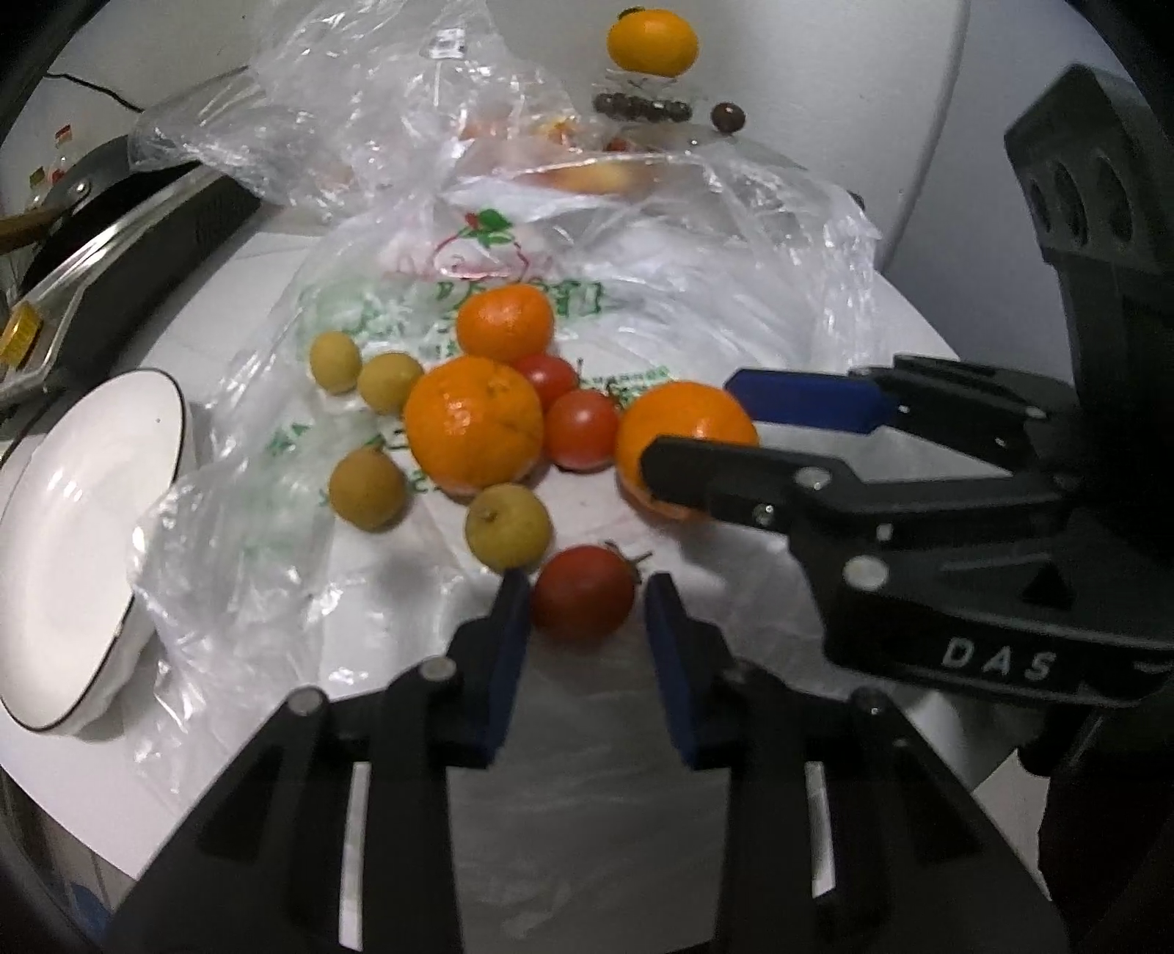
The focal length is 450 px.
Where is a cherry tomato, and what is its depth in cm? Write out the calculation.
Pixel: (585, 419)
Edge pixels: (575, 471), (586, 390)
Size in pixels = √((586 - 575)² + (471 - 390)²) = 82 px
Actual size ≈ 2.7 cm
Depth = focal length · actual size / size in pixels = 450 · 2.7 / 82 = 14.8 cm
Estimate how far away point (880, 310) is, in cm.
28.6
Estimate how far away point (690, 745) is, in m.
0.07
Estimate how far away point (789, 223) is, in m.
0.18
